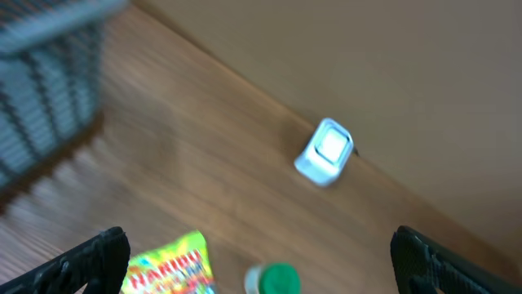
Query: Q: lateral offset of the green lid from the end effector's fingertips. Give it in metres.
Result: right by 0.029
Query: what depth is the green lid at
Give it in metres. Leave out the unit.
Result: 0.412
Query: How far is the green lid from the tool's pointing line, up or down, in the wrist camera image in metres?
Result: down by 0.297
